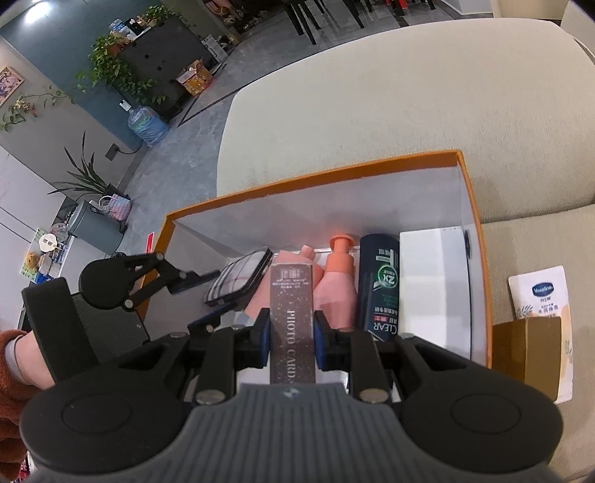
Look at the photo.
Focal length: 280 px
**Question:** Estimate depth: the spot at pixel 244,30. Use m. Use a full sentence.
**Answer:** The camera sees the spot at pixel 244,30 at a depth of 3.02 m.

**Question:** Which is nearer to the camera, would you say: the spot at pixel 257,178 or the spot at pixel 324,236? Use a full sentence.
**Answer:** Between the spot at pixel 257,178 and the spot at pixel 324,236, the one that comes first in depth is the spot at pixel 324,236.

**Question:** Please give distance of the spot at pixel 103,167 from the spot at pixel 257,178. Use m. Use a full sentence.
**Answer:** Measured point to point, the spot at pixel 103,167 and the spot at pixel 257,178 are 2.51 m apart.

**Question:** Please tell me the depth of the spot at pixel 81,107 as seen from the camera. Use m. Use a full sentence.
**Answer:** Along the camera's viewing axis, the spot at pixel 81,107 is 1.70 m out.

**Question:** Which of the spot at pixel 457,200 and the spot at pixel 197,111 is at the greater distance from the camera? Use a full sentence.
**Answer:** Of the spot at pixel 457,200 and the spot at pixel 197,111, the camera is farther from the spot at pixel 197,111.

